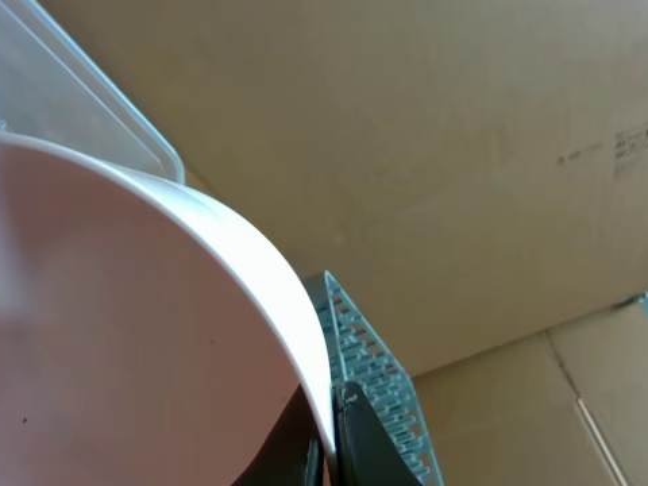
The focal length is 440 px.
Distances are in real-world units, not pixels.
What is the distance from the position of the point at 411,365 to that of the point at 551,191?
23.92 inches

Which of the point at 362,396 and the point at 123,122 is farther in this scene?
the point at 123,122

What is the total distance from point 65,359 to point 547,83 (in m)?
0.718

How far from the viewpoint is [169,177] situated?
1.253 ft

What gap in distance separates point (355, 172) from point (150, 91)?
323mm

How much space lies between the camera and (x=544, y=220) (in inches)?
34.28

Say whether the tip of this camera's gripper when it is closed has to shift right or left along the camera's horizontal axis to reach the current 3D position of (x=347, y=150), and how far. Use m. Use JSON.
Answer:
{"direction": "right", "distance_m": 0.036}

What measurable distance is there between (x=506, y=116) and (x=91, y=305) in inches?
27.18

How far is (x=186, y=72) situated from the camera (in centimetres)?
56.3

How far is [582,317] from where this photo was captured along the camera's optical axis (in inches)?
47.08

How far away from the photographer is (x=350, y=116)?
64.3 cm

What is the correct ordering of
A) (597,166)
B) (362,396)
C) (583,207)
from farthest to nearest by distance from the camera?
(583,207) > (597,166) > (362,396)

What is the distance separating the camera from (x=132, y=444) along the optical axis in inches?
5.59

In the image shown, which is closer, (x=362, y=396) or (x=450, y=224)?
(x=362, y=396)

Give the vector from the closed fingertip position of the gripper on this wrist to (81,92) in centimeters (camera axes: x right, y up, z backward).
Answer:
(-18.2, 14.7, -23.5)

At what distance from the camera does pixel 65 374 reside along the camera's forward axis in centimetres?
14.2

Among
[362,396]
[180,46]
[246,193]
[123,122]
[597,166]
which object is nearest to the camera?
[362,396]

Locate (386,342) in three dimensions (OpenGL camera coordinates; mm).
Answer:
(157, -248, -1093)

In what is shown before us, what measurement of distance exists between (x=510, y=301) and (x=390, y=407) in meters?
0.398

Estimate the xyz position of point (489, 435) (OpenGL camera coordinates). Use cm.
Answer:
(42.9, -49.9, -112.2)

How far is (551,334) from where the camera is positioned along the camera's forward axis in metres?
1.200

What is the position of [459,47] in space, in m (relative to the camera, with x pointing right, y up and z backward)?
(0.185, 0.266, -0.594)

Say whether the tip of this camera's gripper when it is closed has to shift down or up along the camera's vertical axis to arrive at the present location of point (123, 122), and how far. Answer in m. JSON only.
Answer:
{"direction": "up", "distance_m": 0.131}

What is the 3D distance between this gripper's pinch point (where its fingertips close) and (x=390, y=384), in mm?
909

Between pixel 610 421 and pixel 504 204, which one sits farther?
pixel 610 421

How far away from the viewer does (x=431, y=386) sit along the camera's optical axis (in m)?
1.235

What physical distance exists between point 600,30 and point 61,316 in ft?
2.414
